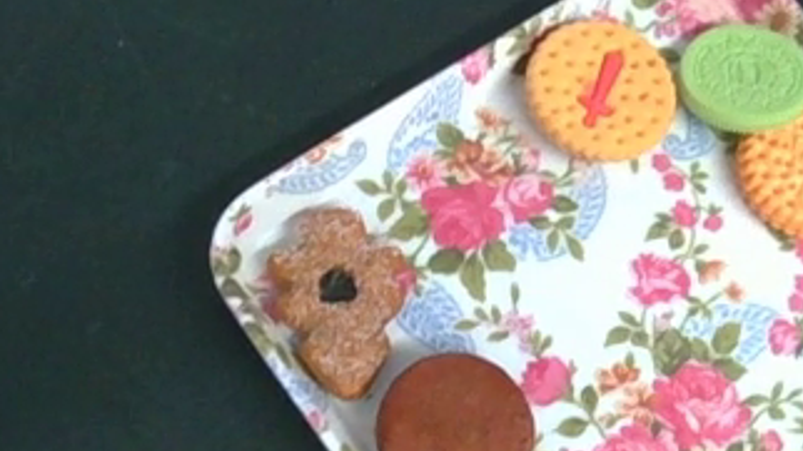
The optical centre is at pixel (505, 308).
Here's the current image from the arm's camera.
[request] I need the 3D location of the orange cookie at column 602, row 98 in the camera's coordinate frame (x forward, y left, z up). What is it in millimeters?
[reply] (339, -30, 65)
